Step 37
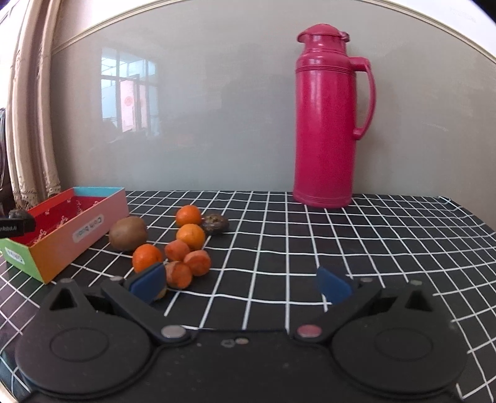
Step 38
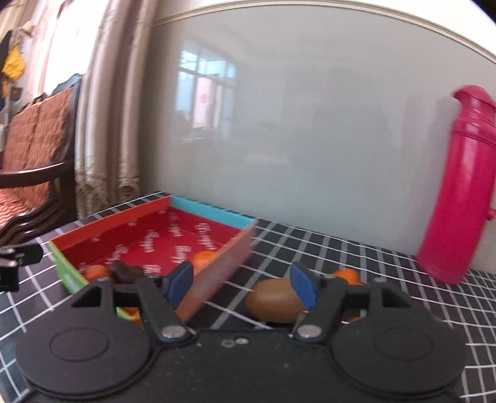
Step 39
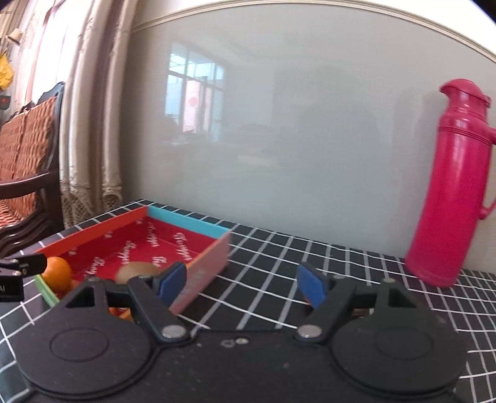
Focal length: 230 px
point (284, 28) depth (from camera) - 39 cm
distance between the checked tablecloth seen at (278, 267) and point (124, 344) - 33 cm
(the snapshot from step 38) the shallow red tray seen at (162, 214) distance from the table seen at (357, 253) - 37 cm
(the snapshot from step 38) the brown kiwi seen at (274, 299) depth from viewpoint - 22 cm
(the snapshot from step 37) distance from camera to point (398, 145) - 49 cm
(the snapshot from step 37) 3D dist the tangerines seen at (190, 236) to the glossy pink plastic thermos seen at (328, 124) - 32 cm
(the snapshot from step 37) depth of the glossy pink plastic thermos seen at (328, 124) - 40 cm
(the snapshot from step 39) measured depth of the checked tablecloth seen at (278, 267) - 36 cm
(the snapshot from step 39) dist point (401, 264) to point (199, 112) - 57 cm
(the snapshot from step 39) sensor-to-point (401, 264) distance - 38 cm
